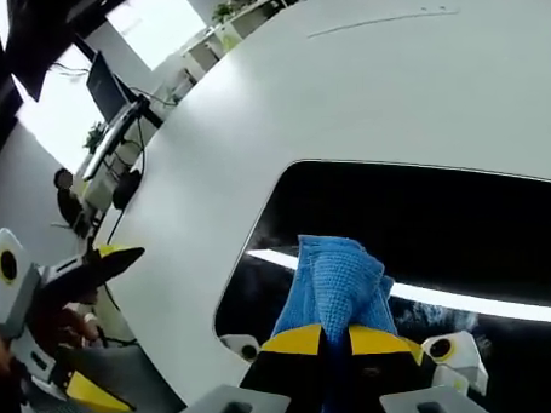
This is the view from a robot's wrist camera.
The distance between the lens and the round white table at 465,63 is 17.5 centimetres.
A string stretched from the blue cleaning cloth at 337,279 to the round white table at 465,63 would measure 25.3 centimetres.
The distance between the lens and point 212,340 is 17.4 centimetres.
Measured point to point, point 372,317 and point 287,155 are 17.2 centimetres apart.
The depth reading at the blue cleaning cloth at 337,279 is 10.1 centimetres.
